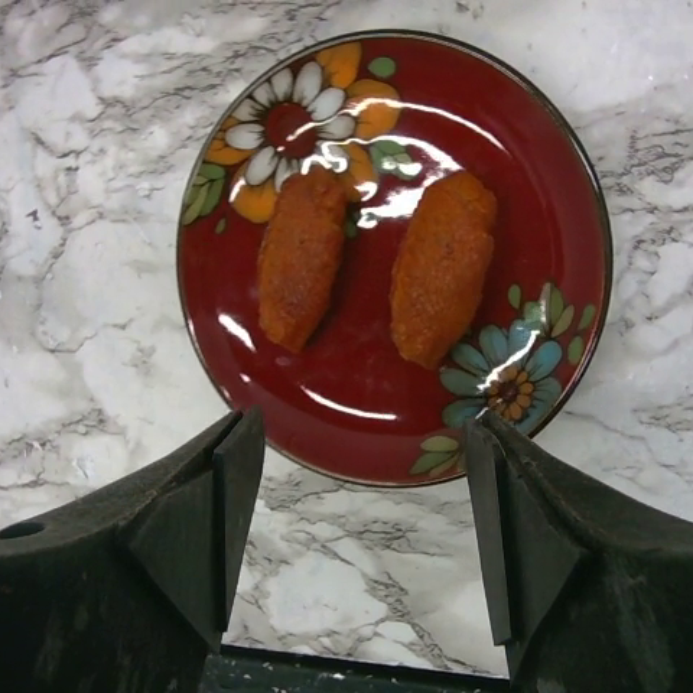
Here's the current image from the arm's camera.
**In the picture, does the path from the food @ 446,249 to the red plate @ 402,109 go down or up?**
up

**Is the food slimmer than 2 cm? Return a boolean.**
False

